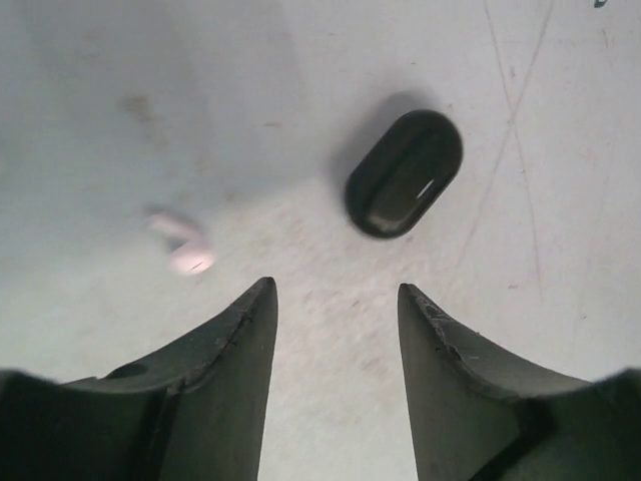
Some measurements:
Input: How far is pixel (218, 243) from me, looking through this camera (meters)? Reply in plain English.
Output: The depth is 0.201 m.
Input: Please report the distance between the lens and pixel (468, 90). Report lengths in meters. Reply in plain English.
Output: 0.213 m, roughly.
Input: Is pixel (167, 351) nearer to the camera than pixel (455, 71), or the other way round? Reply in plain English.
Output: Pixel (167, 351) is in front.
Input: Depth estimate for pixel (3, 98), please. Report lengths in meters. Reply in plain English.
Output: Approximately 0.169 m.
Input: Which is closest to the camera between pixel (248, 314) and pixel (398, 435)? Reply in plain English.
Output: Looks like pixel (248, 314).
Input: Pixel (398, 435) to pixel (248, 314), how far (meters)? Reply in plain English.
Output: approx 0.181 m
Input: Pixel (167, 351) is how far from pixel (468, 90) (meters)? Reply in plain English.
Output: That's roughly 0.190 m.
